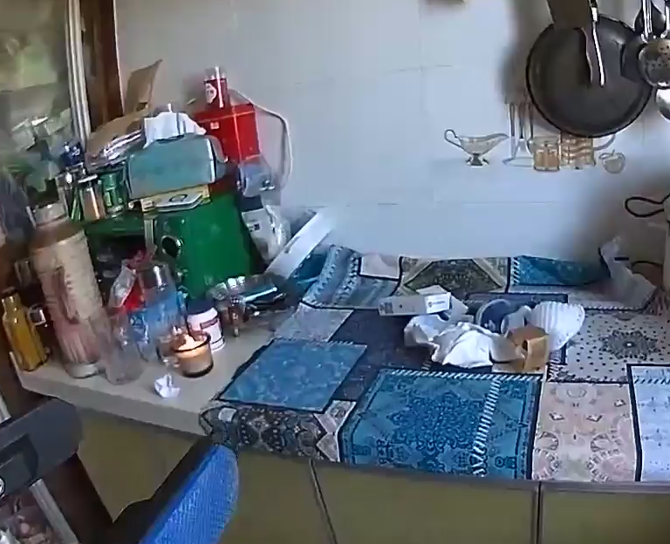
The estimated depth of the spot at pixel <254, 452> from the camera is 0.759 meters.
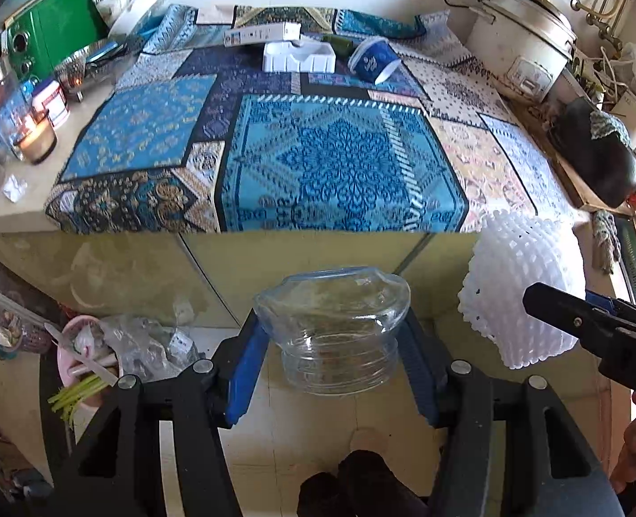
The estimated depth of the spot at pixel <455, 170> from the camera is 0.280 meters.
